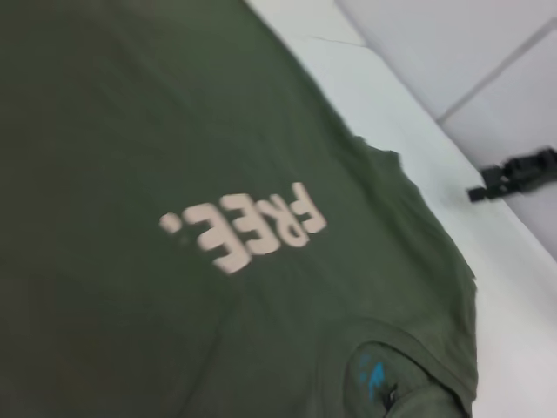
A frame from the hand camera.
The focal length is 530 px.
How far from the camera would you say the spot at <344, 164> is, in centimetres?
55.3 cm
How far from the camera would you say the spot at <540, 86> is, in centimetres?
78.7 cm
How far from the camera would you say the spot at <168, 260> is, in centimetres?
32.0 cm
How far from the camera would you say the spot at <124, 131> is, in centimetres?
37.0 cm
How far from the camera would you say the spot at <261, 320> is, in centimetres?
33.8 cm
